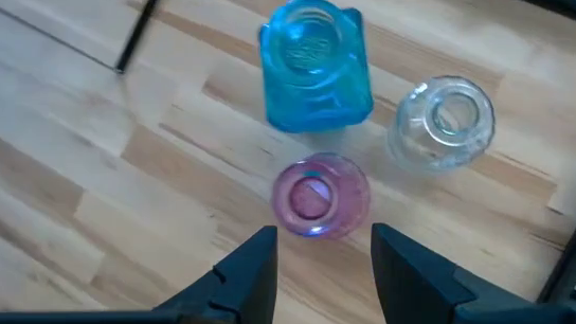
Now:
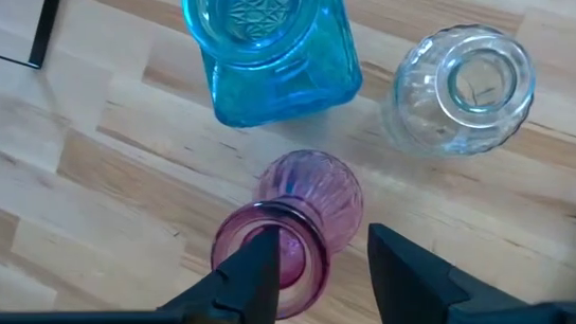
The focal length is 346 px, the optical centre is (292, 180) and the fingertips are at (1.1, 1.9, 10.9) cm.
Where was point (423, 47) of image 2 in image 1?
[419, 87]
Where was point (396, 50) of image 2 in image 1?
[403, 89]
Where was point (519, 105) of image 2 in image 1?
[480, 132]
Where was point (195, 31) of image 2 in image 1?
[268, 56]
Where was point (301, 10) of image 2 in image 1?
[337, 53]
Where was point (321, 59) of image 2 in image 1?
[345, 89]
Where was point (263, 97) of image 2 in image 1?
[302, 110]
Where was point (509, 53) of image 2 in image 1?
[475, 96]
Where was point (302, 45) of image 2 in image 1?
[334, 77]
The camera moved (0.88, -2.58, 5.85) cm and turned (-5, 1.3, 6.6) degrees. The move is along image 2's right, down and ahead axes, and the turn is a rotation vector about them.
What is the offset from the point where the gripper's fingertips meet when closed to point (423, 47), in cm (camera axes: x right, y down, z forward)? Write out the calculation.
Match in image 1: (419, 87)
Lens distortion: small
With the camera's turn undone = (419, 87) rotated by (5, -1.3, -6.6) degrees = (400, 41)
Disparity in x = 400 - 423 = -23 px
Pixels from centre = 400 - 292 = 108 px
Depth = (focal length × move right - pixels from centre × move ahead) / disparity = (346 × 0.88 - 108 × 5.85) / (-23) = (304.48 - 631.8) / (-23) = -327.32 / (-23) = 14.2 cm
Right of the camera = (x - centre x) × depth / focal length = (423 - 292) × 14.2 / 346 = 5.4 cm
Down from the camera = (y - centre y) × depth / focal length = (47 - 180) × 14.2 / 346 = -5.5 cm
From the fingertips = (right, down, depth) - fingertips = (5.4, -5.5, 14.2) - (1.1, 1.9, 10.9) = (4.3, -7.4, 3.3) cm
Between the fingers? no
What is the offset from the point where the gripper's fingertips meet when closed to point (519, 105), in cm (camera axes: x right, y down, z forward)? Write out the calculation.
Match in image 1: (480, 132)
Lens distortion: small
With the camera's turn undone = (480, 132) rotated by (5, -1.3, -6.6) degrees = (465, 80)
Disparity in x = 465 - 519 = -54 px
Pixels from centre = 465 - 292 = 173 px
Depth = (focal length × move right - pixels from centre × move ahead) / disparity = (346 × 0.88 - 173 × 5.85) / (-54) = (304.48 - 1012.05) / (-54) = -707.57 / (-54) = 13.1 cm
Right of the camera = (x - centre x) × depth / focal length = (519 - 292) × 13.1 / 346 = 8.6 cm
Down from the camera = (y - centre y) × depth / focal length = (105 - 180) × 13.1 / 346 = -2.8 cm
From the fingertips = (right, down, depth) - fingertips = (8.6, -2.8, 13.1) - (1.1, 1.9, 10.9) = (7.5, -4.7, 2.2) cm
Between the fingers? no
